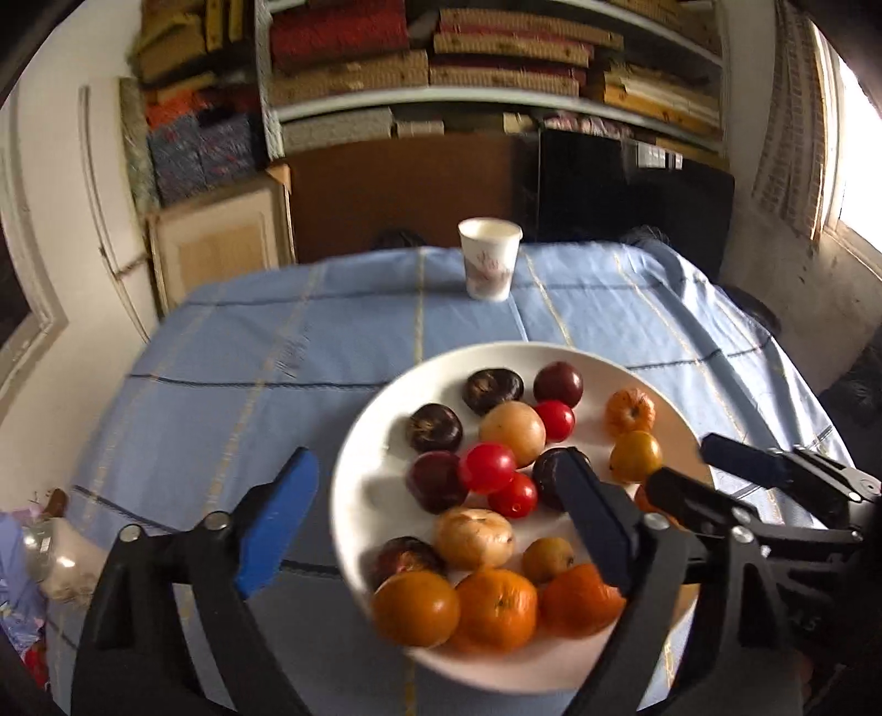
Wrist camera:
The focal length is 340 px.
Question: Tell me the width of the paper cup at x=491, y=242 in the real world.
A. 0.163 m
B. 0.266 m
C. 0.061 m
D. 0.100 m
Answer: C

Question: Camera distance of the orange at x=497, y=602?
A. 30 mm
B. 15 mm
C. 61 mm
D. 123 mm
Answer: D

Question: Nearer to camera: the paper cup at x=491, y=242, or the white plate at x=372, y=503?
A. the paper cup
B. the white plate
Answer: B

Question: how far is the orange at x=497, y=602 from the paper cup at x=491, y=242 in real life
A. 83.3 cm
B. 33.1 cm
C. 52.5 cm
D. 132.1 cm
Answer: B

